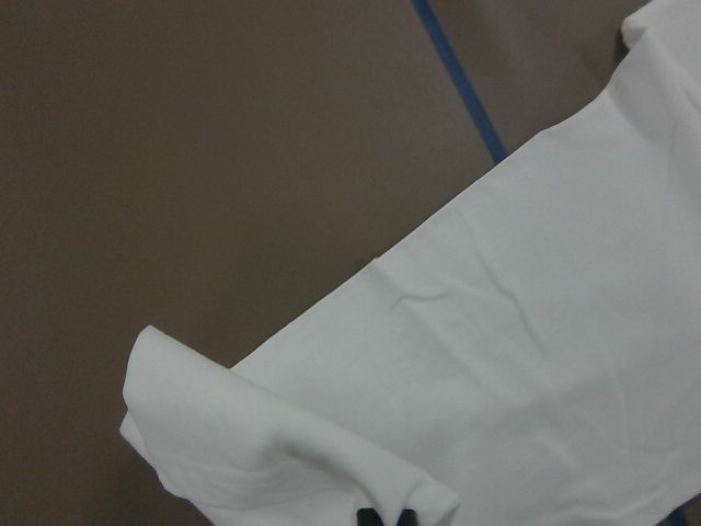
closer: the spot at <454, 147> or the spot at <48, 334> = the spot at <48, 334>
